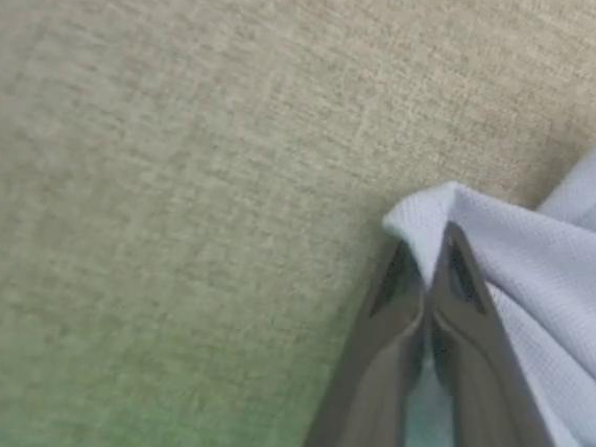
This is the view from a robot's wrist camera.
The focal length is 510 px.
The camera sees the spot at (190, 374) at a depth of 0.092 meters.
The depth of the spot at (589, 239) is 0.091 meters.
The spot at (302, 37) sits 0.097 meters from the camera.
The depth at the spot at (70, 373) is 0.090 meters.
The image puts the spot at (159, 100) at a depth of 0.093 meters.
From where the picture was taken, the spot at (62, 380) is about 0.089 meters away.
